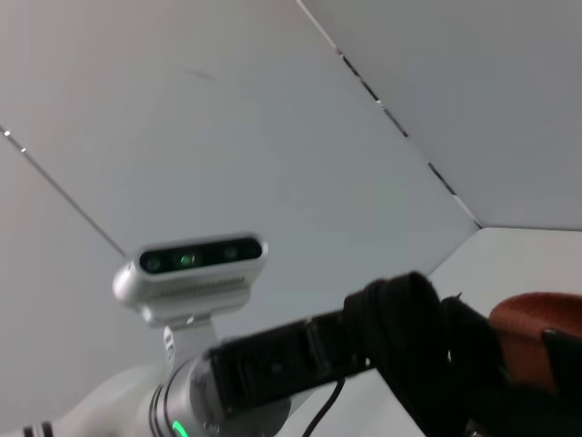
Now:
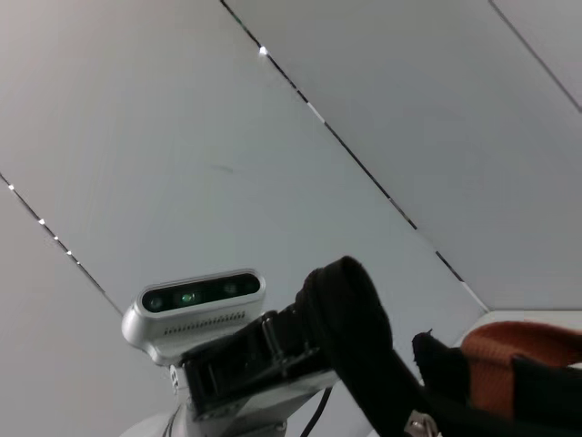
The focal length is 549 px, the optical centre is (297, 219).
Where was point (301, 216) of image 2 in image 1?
[288, 128]
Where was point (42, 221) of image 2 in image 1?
[7, 133]
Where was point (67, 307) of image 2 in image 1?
[41, 224]
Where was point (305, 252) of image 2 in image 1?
[292, 167]
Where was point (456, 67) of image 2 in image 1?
out of view
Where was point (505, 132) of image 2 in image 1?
[518, 37]
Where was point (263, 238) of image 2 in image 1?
[247, 152]
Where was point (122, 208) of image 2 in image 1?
[93, 119]
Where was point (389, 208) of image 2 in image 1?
[383, 119]
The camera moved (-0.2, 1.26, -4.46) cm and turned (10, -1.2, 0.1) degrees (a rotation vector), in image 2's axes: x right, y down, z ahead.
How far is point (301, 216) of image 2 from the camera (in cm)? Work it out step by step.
Match in image 1: (288, 128)
Lens distortion: small
Corrected for the turn = (288, 128) rotated by (-10, 1.2, -0.1) degrees = (299, 225)
Disparity in y = 225 - 216 = 9 px, too small to triangulate
Estimated depth ≈ 80.5 cm
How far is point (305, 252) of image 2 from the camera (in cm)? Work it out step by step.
Match in image 1: (292, 167)
Lens distortion: small
Corrected for the turn = (292, 167) rotated by (-10, 1.2, -0.1) degrees = (304, 263)
Disparity in y = 263 - 252 = 11 px
Pixels from centre = 263 - 219 = 44 px
Depth = (focal length × move down - pixels from centre × move ahead) / disparity = (549 × 1.26 - 44 × (-4.46)) / 11 = (691.74 - (-196.24)) / 11 = 887.98 / 11 = 80.7 cm
